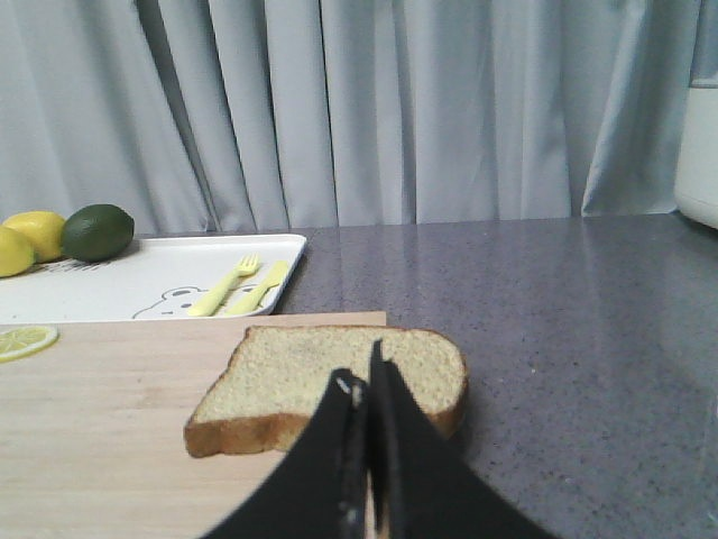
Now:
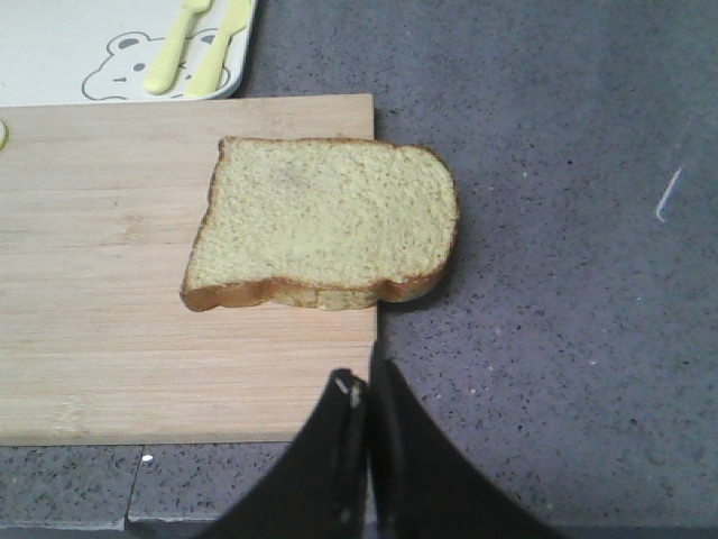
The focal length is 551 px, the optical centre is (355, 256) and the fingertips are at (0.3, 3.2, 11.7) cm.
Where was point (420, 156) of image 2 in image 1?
[428, 336]
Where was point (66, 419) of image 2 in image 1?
out of view
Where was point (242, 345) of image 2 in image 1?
[237, 486]
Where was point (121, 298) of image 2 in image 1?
[122, 447]
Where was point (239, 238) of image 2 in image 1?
[252, 387]
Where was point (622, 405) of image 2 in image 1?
out of view
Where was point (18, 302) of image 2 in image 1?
[16, 450]
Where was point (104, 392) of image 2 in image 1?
[80, 526]
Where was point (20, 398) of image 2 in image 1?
out of view
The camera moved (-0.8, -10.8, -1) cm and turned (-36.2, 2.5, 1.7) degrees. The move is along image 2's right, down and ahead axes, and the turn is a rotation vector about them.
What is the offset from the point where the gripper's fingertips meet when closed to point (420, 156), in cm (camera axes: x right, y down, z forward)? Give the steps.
In image 1: (428, 336)
Lens distortion: small
With the camera's turn undone = (428, 336) rotated by (36.2, -2.5, -1.7) degrees = (407, -38)
Parallax in y = -38 - 156 = -194 px
Pixels from centre = -38 - 256 = -294 px
Depth = (focal length * move down - pixels from centre * move ahead) / parallax = (551 * (-10.8) - (-294) * (-1)) / (-194) = (-5950.8 - 294) / (-194) = -6244.8 / (-194) = 32.2 cm
Right of the camera = (x - centre x) * depth / focal length = (420 - 355) * 32.2 / 551 = 3.8 cm
Down from the camera = (y - centre y) * depth / focal length = (156 - 256) * 32.2 / 551 = -5.8 cm
Offset = (right, down, depth) - fingertips = (3.8, -5.8, 32.2) - (0.3, 3.2, 11.7) = (3.5, -9.0, 20.5) cm
Between the fingers? no
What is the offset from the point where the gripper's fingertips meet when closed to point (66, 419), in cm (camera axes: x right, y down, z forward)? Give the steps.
In image 1: out of view, so can't triangulate
Depth by eye: about 26.0 cm
Right of the camera: about -13.5 cm
Down from the camera: about 7.6 cm
Offset = (right, down, depth) - fingertips = (-13.5, 7.6, 26.0) - (0.3, 3.2, 11.7) = (-13.8, 4.4, 14.3) cm
Between the fingers? no
